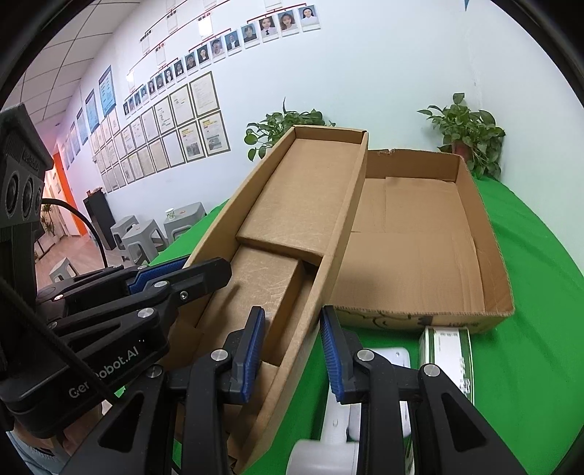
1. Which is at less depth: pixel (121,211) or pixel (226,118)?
pixel (226,118)
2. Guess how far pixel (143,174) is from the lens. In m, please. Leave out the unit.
1.91
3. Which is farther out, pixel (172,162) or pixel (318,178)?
pixel (172,162)
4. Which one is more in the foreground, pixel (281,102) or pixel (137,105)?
pixel (281,102)
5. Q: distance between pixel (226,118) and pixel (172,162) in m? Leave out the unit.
0.74
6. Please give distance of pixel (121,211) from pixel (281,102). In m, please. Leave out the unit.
2.82
